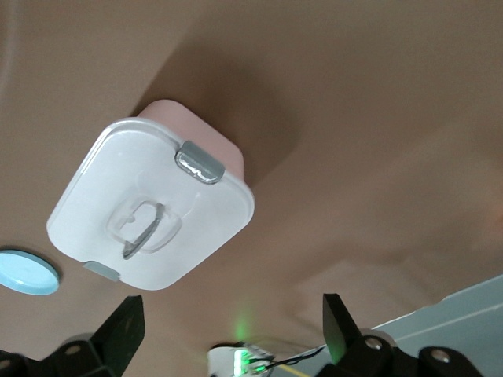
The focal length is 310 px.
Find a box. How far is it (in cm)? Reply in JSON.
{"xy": [102, 204], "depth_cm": 45.1}
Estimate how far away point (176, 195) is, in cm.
43.0
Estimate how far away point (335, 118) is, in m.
0.51
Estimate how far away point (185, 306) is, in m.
0.91
